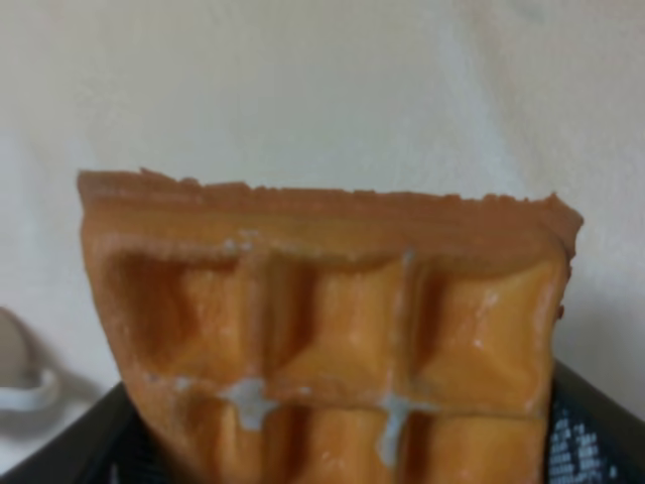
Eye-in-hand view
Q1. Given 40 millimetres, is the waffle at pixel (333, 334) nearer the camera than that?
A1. no

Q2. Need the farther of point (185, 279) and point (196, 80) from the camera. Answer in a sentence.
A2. Ranking point (185, 279) and point (196, 80) by depth, the farther comes out as point (196, 80).

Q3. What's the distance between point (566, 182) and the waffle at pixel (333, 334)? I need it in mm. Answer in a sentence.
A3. Measured point to point, point (566, 182) and the waffle at pixel (333, 334) are 182 millimetres apart.

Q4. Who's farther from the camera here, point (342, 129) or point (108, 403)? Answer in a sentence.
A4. Comparing how far point (342, 129) and point (108, 403) are from the camera, the farther is point (342, 129).

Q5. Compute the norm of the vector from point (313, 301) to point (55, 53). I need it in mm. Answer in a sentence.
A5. Going straight from point (313, 301) to point (55, 53) covers 211 millimetres.

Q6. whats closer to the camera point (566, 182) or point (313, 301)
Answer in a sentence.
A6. In the comparison between point (566, 182) and point (313, 301), the closer to the camera is point (313, 301).

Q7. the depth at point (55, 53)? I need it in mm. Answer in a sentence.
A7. From the lens, point (55, 53) is about 246 millimetres away.

